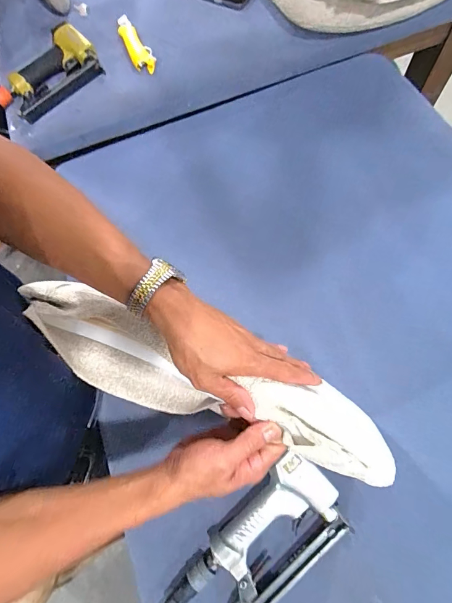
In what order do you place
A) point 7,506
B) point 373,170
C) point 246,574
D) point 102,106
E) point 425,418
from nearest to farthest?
point 7,506
point 246,574
point 425,418
point 373,170
point 102,106

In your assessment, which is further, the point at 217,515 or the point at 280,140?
the point at 280,140

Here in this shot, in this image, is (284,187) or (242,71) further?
(242,71)

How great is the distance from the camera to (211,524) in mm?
480

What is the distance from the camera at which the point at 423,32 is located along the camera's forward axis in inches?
30.30

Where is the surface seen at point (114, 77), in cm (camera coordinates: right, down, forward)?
(-22.5, -45.1, 73.6)

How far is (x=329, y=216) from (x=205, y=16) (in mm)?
537

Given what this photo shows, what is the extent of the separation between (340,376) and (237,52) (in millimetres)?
667

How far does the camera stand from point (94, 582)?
3.683 feet

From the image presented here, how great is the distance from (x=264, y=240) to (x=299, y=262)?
0.07 m

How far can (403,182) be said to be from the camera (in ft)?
2.06

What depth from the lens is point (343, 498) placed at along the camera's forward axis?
469 millimetres

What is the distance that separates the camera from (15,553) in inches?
11.79

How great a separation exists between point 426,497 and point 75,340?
0.48 m

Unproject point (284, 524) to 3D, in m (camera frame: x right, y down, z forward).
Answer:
(0.077, 0.290, 0.474)

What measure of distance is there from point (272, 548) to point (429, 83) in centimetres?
111.1

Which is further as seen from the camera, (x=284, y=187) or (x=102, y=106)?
(x=102, y=106)

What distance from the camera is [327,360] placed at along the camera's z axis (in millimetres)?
541

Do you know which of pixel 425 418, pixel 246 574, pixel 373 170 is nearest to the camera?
pixel 246 574

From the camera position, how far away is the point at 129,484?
34.4 centimetres

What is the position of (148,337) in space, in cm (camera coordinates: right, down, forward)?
(-7.9, 3.7, 37.1)

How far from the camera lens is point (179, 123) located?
28.48 inches

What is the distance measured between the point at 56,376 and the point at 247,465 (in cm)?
21.1
